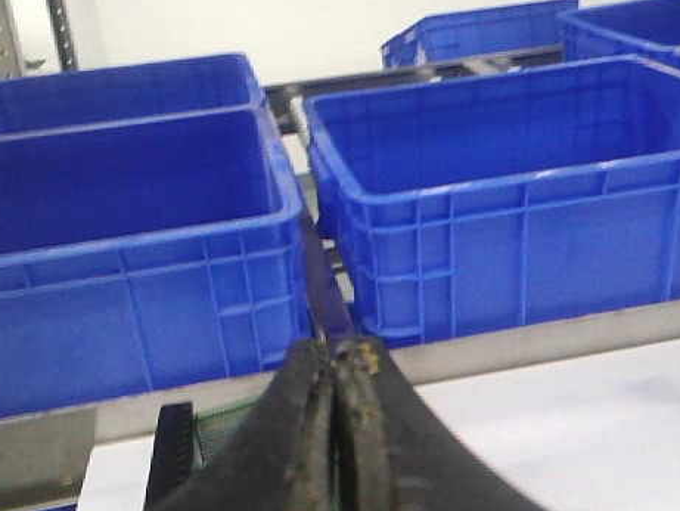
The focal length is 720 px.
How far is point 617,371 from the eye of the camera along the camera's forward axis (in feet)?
2.08

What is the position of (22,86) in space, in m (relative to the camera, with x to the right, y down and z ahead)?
(-0.476, -0.254, 1.077)

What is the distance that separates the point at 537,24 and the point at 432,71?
50.5 centimetres

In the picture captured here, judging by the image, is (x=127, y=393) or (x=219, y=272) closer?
(x=219, y=272)

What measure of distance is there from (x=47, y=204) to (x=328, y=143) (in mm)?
356

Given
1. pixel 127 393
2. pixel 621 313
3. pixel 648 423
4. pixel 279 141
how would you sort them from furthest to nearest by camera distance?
1. pixel 279 141
2. pixel 621 313
3. pixel 127 393
4. pixel 648 423

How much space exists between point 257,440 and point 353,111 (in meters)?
0.79

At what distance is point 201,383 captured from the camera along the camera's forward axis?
61.4cm

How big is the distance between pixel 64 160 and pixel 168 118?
0.13 meters

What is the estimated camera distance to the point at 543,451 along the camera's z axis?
54.3cm

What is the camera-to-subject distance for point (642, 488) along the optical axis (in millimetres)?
497

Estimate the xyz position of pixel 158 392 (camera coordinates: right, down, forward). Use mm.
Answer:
(-152, 114, 611)

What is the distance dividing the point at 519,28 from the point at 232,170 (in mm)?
1304

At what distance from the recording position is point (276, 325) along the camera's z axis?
608mm

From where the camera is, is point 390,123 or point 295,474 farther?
point 390,123

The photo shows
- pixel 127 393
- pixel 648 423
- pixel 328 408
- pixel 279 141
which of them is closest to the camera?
pixel 328 408

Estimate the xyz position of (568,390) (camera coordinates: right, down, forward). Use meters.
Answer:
(0.190, 0.112, 0.613)

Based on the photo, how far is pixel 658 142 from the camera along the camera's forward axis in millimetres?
872

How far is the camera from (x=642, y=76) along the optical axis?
87.8 centimetres

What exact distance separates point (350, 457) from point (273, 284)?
19.47 inches

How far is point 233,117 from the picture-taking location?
0.83 m

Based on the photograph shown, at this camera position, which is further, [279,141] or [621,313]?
[279,141]

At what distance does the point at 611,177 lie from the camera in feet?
1.98
